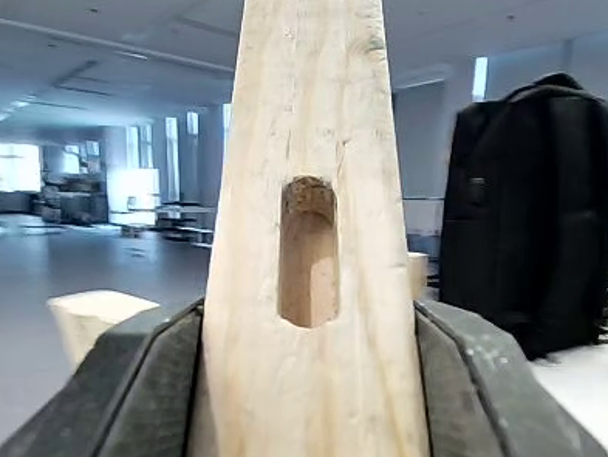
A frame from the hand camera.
Measured from the camera, is the spot at (358, 109) farther than the spot at (265, 309)? Answer yes or no. Yes.
So how far is the spot at (211, 380) from the spot at (557, 335) (millimeters)? Number only. 826
please estimate depth for the spot at (455, 149)
[millimeters] Number only. 812
Range to the spot at (399, 377) (millimeters)? Number only. 77
Depth reading at the spot at (214, 411) (millimeters)? Number only. 76
Find out if the spot at (557, 335) is farther than 400 millimetres from the camera
Answer yes or no. Yes.
Find the distance between the spot at (211, 380) and the camera. [millimeters] Number only. 79
Kindly provide the distance between the spot at (399, 377) and the spot at (214, 411). [millimeters] Number only. 32
